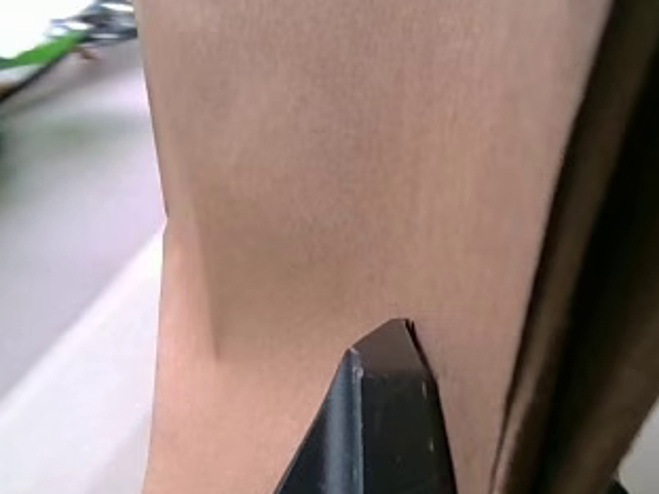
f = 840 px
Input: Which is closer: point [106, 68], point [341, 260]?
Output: Point [341, 260]
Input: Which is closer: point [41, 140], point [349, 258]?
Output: Point [349, 258]
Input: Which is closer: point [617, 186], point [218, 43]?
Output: Point [617, 186]
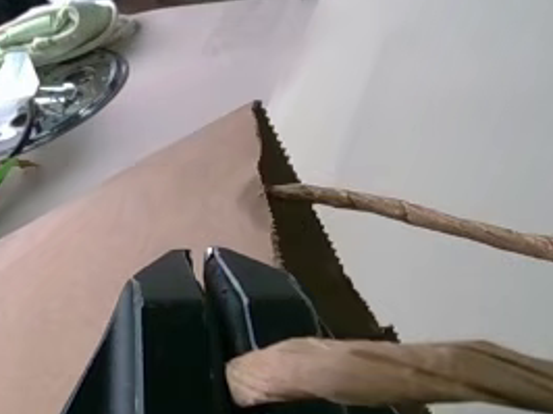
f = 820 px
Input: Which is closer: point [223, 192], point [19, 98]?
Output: Point [223, 192]
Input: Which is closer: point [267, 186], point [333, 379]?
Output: Point [333, 379]
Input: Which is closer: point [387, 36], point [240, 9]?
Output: Point [387, 36]
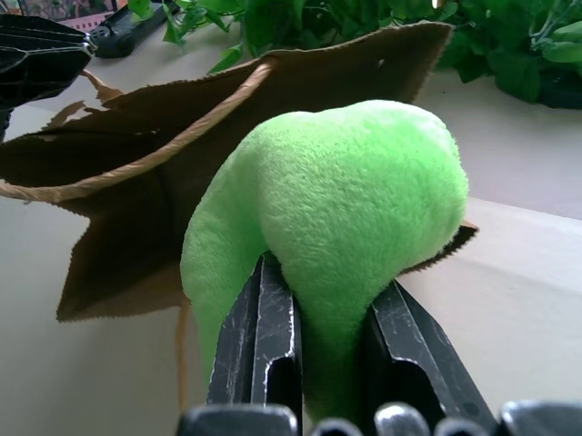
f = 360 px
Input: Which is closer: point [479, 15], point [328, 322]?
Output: Point [328, 322]
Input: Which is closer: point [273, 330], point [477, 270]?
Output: Point [273, 330]
